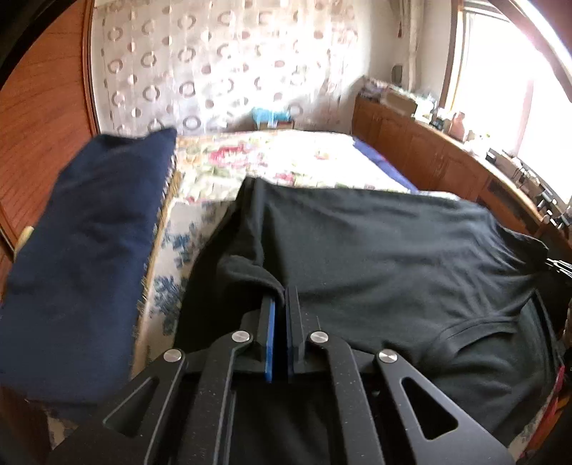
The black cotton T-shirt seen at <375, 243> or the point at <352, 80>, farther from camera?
The point at <352, 80>.

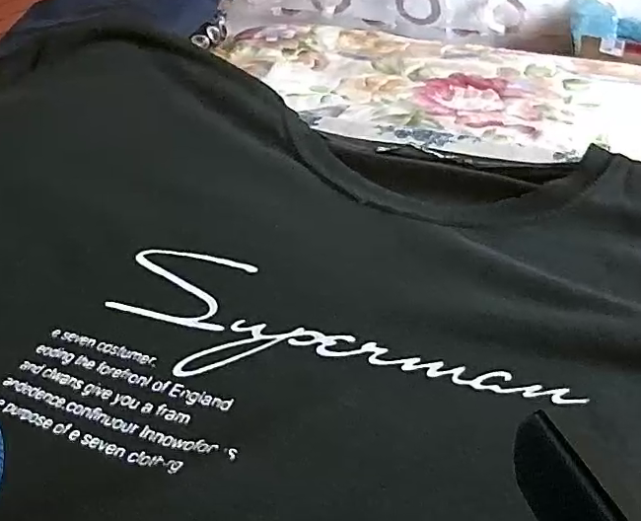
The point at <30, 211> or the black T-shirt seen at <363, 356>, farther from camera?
The point at <30, 211>.

